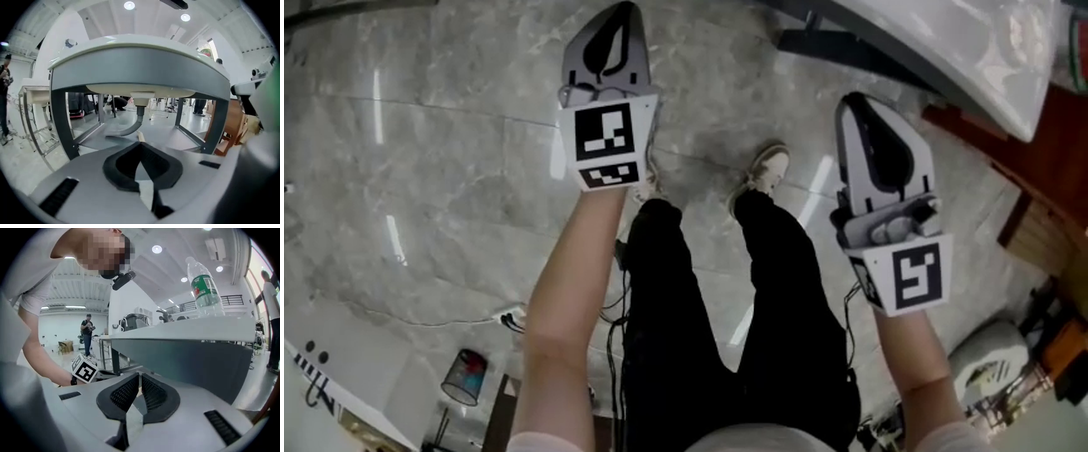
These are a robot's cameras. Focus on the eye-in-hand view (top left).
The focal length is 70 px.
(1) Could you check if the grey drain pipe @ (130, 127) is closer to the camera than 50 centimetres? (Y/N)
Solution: Y
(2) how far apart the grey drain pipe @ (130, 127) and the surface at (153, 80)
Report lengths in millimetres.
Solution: 260 millimetres
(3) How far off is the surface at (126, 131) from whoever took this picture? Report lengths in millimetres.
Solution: 323 millimetres
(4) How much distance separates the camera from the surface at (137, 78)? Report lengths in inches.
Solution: 4.8 inches
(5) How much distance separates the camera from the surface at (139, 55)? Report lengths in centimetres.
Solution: 10.8 centimetres
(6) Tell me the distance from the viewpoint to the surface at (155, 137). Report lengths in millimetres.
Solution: 357 millimetres
